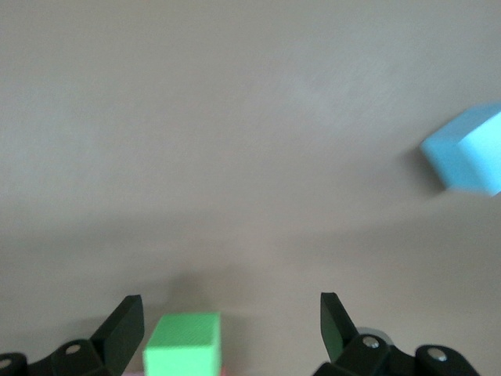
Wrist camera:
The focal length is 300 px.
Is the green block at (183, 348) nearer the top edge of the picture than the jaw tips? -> No.
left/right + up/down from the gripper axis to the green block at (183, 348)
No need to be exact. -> 46 millimeters to the left, then 84 millimeters down.
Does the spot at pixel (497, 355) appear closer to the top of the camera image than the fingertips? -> No.
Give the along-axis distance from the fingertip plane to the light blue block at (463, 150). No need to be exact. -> Approx. 111 millimeters.
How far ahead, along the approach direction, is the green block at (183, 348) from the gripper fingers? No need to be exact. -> Approx. 81 millimeters.
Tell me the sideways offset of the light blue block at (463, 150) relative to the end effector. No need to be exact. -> 199 millimeters to the right.
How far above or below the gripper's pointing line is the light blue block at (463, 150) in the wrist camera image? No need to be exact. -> 81 millimeters up.
